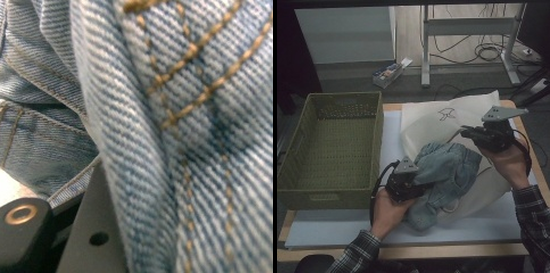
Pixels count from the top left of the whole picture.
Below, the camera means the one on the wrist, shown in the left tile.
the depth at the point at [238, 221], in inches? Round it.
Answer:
2 in
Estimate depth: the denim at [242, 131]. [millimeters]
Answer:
50 mm
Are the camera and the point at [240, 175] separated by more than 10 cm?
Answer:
no
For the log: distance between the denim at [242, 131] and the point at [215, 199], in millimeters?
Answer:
16 mm
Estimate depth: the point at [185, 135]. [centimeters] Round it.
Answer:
5 cm
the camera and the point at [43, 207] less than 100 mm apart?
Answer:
yes
